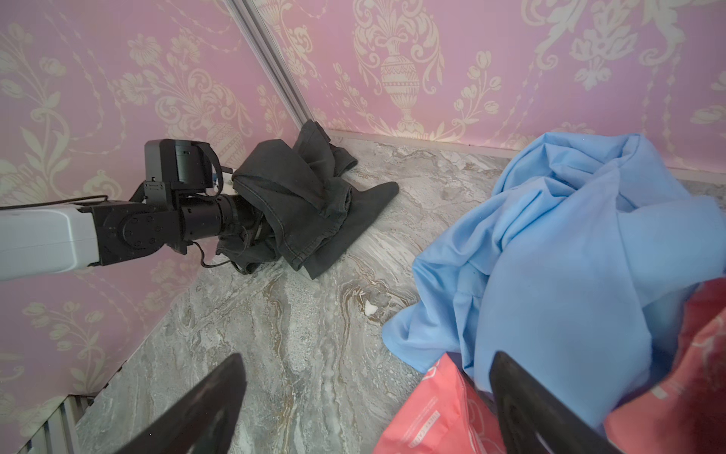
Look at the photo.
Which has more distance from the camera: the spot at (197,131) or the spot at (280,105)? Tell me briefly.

The more distant is the spot at (280,105).

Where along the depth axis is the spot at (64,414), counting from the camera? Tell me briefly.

It's about 17.7 in away.

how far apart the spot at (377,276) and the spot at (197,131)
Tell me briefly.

Best guess: 18.5 in.

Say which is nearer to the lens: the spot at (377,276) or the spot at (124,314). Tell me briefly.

Looks like the spot at (377,276).

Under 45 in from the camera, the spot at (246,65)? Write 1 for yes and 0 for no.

1

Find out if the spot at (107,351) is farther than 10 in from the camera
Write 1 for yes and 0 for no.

1

